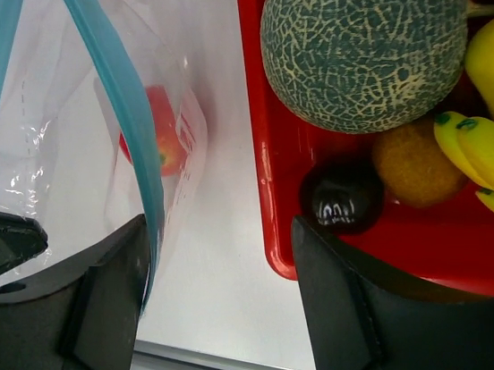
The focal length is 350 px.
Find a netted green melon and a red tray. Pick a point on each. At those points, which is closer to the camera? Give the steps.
Netted green melon: pixel (364, 39), depth ≈ 16.0 cm
Red tray: pixel (255, 138), depth ≈ 24.5 cm
Comparison: 16.0 < 24.5
Closer to the camera: netted green melon
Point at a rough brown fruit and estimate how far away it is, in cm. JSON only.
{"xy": [413, 164], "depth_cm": 22.6}
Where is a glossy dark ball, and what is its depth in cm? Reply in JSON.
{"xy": [342, 198], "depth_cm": 24.7}
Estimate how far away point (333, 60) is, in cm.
16.8
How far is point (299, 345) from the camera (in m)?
0.35
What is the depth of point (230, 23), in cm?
31.7
